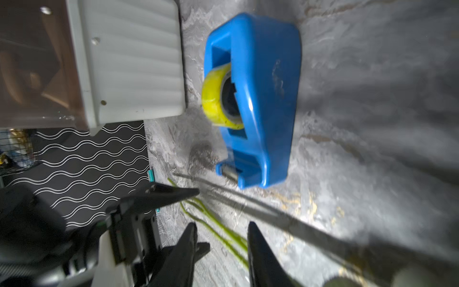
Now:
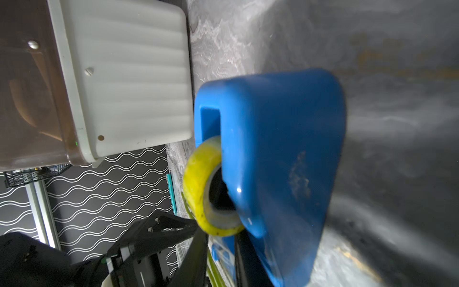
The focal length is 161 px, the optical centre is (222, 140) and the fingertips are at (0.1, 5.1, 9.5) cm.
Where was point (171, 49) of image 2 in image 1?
[166, 32]
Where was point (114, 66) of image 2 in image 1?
[117, 39]
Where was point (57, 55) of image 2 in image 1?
[67, 22]
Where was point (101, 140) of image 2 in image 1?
[103, 104]
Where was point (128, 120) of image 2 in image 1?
[129, 89]
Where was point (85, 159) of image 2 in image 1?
[88, 123]
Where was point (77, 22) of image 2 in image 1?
out of view
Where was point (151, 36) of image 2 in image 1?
[149, 19]
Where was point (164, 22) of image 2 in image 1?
[161, 8]
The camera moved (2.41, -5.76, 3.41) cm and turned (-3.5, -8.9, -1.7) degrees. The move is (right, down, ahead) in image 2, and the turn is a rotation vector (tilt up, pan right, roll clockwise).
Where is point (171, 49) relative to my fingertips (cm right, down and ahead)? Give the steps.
Same point in image 1: (166, 32)
Lens distortion: small, but non-square pixels can throw off triangulation
Estimated depth ≈ 20.6 cm
Right of the camera ≈ -6.6 cm
Down from the camera ≈ -10.9 cm
From the fingertips = (right, down, depth) − fingertips = (-6.6, -10.9, 20.6) − (0.1, 5.1, 9.5) = (-6.7, -16.0, 11.1) cm
Between the fingers? no
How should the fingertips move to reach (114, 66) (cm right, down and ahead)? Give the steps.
Same point in image 1: (117, 39)
Lens distortion: small
Corrected for the turn = (117, 39) rotated by (3.5, 8.9, 1.7) degrees = (149, 31)
Parallax in x = 149 − 114 = 35 px
Pixels from centre = 149 − 222 = -73 px
Depth = (focal length × move right − pixels from centre × move ahead) / parallax = (161 × 2.41 − (-73) × 3.41) / 35 = (388.01 − (-248.93)) / 35 = 636.94 / 35 = 18.2 cm
Right of the camera ≈ -12.3 cm
Down from the camera ≈ -7.9 cm
From the fingertips = (right, down, depth) − fingertips = (-12.3, -7.9, 18.2) − (0.1, 5.1, 9.5) = (-12.4, -13.0, 8.7) cm
Between the fingers? no
